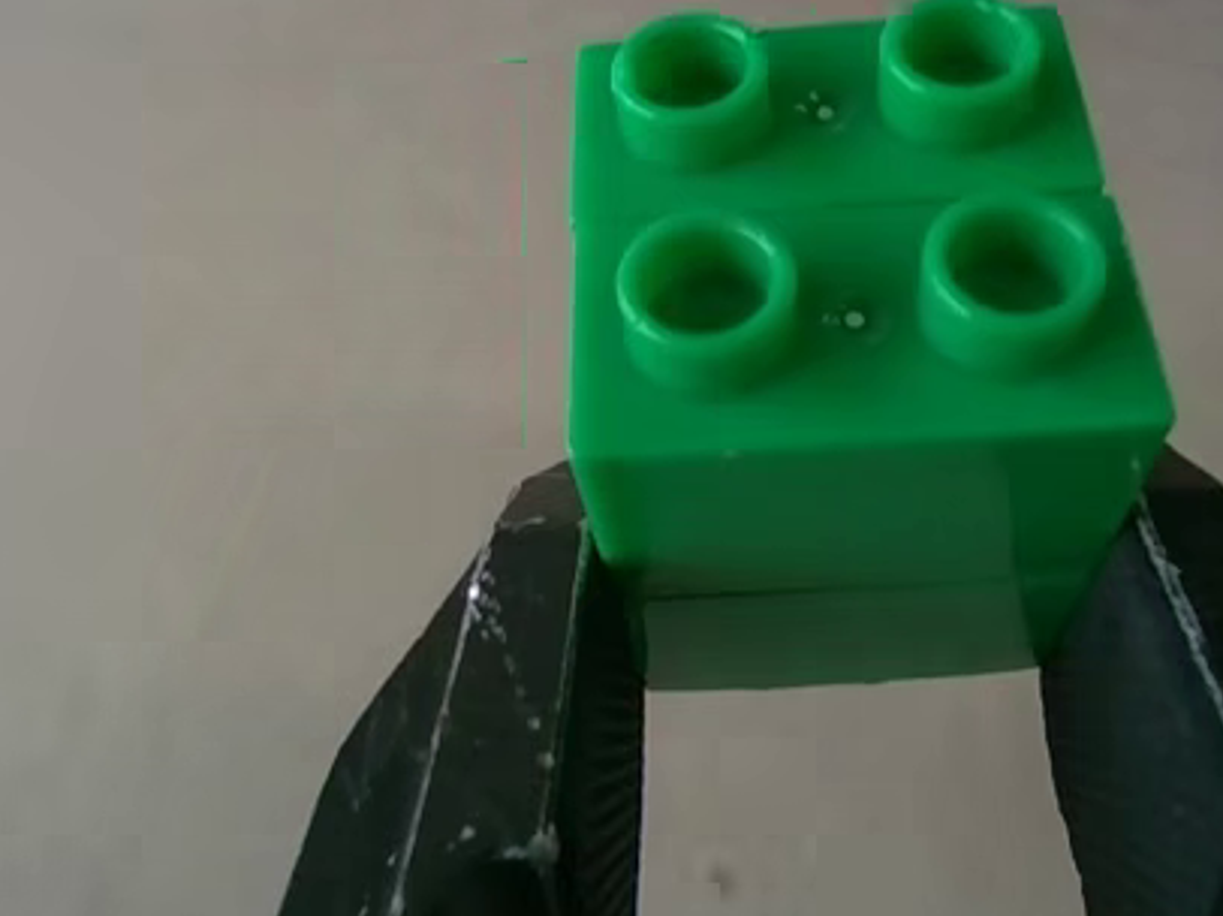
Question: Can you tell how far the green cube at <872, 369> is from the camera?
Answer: 69 mm

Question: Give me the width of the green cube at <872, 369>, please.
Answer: 34 mm

